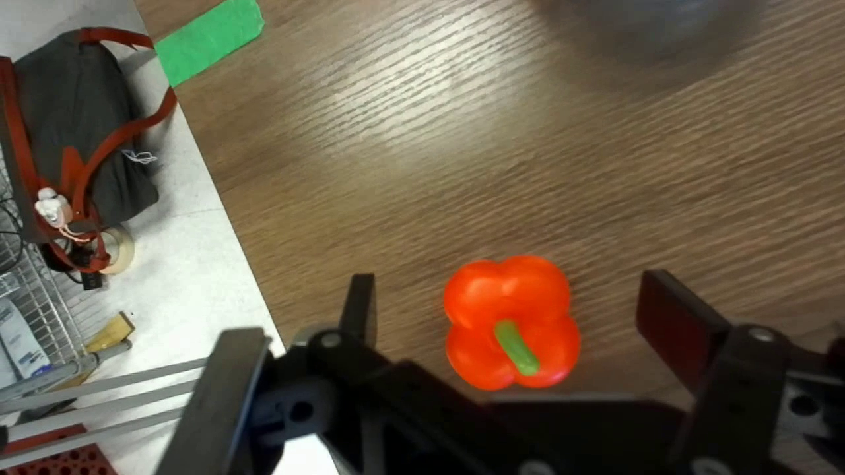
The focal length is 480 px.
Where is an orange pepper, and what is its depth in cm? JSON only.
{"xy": [515, 337], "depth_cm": 17.0}
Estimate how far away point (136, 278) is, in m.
1.057
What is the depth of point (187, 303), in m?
1.040
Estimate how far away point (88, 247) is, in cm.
96.1
